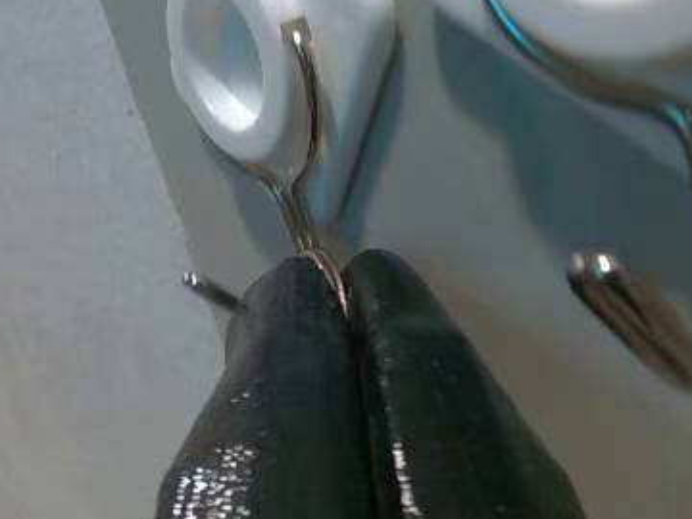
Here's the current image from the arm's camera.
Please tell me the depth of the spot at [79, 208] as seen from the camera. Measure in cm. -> 20.6 cm
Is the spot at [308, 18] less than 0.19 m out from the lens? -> Yes
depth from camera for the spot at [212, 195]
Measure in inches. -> 5.6 in
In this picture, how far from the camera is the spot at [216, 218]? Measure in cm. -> 14.6 cm
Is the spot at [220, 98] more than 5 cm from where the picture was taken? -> Yes
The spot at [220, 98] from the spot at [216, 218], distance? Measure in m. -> 0.037 m
